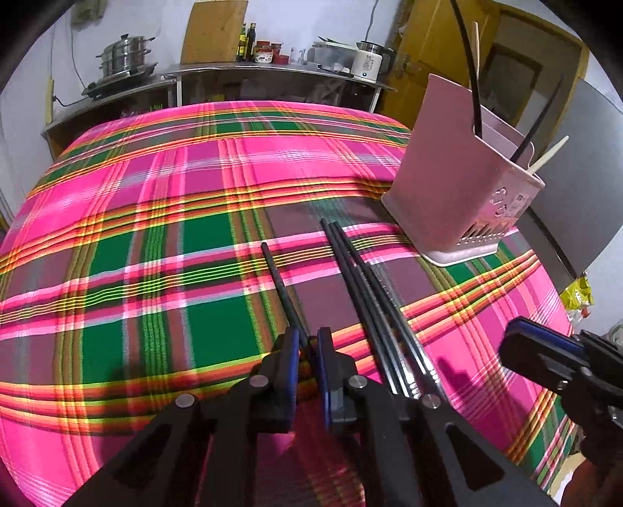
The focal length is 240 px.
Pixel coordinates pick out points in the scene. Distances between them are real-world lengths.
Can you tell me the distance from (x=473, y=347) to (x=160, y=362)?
0.208 metres

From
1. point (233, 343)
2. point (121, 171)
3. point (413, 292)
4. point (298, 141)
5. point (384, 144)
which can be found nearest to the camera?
point (233, 343)

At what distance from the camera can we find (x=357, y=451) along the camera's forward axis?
9.7 centimetres

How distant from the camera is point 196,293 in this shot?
0.434 ft

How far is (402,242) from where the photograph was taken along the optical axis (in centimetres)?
19.3

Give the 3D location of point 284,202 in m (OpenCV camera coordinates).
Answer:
(-0.020, -0.058, 0.193)

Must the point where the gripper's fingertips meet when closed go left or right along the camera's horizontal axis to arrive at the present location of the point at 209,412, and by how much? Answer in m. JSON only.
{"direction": "left", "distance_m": 0.033}

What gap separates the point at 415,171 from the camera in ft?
0.594

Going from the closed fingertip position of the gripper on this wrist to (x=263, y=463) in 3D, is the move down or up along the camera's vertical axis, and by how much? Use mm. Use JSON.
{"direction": "down", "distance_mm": 57}

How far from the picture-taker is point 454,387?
0.405 ft

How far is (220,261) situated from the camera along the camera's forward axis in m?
0.148

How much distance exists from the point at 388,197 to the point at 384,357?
0.161 meters

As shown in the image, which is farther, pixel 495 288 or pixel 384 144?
pixel 384 144

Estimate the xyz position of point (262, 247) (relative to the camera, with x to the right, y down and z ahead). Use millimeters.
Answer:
(-32, -17, 161)

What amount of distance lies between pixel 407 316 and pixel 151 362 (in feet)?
0.522

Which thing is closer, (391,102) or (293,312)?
(293,312)

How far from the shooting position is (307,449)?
0.311 ft

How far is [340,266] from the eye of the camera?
164mm

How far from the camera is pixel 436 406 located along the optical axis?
0.061m

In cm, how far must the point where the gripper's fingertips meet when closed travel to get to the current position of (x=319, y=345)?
2.7

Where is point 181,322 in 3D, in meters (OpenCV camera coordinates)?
(-0.072, 0.028, 0.120)

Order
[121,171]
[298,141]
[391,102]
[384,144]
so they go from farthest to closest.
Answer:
[391,102]
[384,144]
[298,141]
[121,171]

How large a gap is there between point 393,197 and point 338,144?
0.132 meters

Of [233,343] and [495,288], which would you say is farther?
[495,288]

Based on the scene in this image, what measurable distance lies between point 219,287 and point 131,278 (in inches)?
2.52

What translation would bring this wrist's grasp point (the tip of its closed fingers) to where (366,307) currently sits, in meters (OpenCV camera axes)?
(0.036, -0.013, 0.016)

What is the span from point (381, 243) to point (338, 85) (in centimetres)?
153.0
